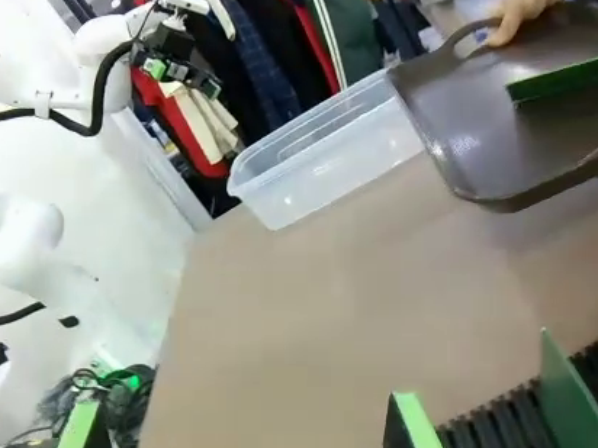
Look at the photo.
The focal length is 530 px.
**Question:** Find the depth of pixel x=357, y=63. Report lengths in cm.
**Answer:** Around 181.8 centimetres.

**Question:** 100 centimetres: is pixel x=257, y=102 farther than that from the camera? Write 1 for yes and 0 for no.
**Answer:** 1

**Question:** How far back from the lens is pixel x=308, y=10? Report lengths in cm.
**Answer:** 178.2 centimetres or so.

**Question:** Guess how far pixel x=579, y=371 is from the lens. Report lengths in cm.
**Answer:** That's 33.0 centimetres.

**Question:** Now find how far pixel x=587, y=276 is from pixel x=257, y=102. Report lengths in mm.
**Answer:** Approximately 1678 millimetres.

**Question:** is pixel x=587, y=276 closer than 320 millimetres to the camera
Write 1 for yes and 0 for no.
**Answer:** 0

